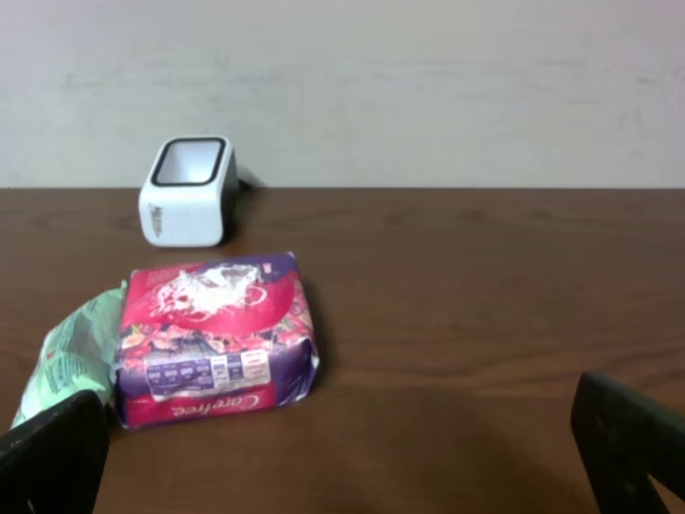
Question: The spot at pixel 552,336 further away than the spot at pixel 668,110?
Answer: nope

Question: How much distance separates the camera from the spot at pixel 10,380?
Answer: I'd say 0.33 m.

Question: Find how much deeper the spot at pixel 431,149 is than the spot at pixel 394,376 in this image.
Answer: Around 0.25 m deeper.

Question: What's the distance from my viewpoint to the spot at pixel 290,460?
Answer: The camera is 0.27 m from the spot at pixel 290,460.

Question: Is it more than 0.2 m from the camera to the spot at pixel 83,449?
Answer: nope

